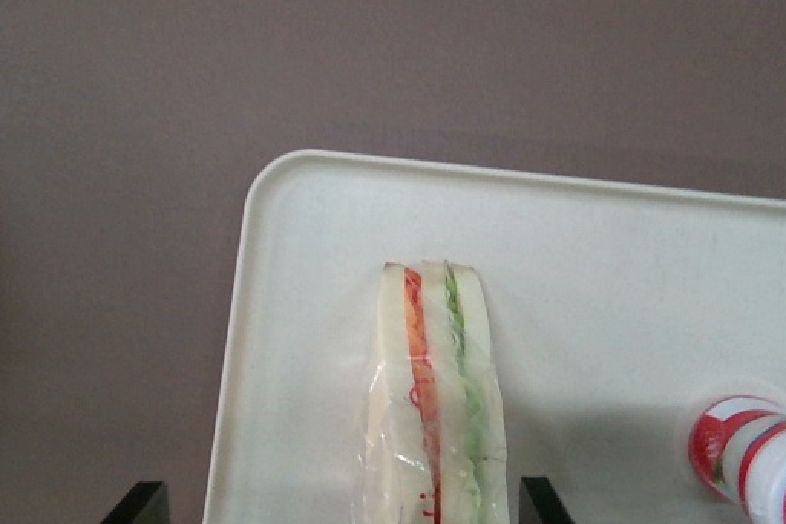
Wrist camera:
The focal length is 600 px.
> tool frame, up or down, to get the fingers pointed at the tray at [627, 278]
up
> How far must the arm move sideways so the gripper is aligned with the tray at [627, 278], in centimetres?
right by 13.1cm
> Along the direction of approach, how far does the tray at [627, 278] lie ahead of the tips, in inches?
5.1in
